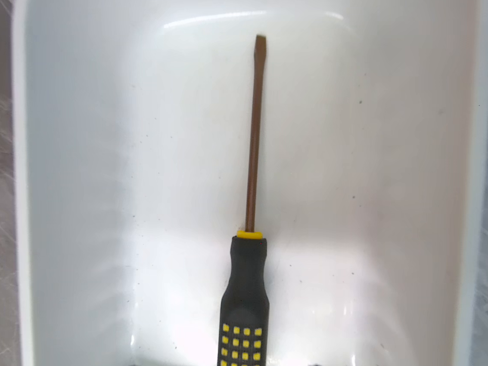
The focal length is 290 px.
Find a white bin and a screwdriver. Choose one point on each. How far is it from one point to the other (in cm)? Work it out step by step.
White bin: at (134, 42), depth ≈ 16.0 cm
Screwdriver: at (244, 309), depth ≈ 14.4 cm
Offset in the image plane ≈ 14.6 cm
Depth offset = 16.0 − 14.4 = 1.6 cm
Distance = √(offset in the image plane² + depth offset²) = √(14.6² + 1.6²) = 14.7 cm
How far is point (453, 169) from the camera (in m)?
0.10
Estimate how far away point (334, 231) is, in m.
0.16
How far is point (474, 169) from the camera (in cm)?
8.9
